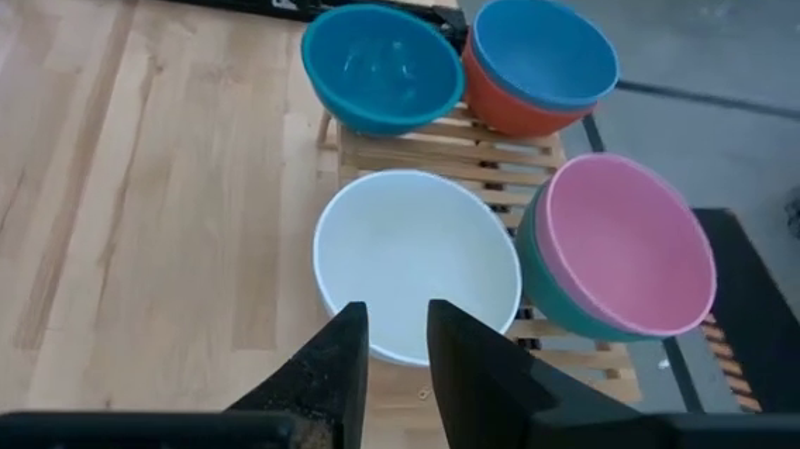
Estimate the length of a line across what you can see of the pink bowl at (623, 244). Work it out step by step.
True size ≈ 14.5 cm
Opposite edges: (551, 178), (703, 317)
Apparent size = √((703 − 551)² + (317 − 178)²) = 206 px
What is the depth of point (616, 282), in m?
0.378
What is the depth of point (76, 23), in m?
0.668
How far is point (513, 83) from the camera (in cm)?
41.0
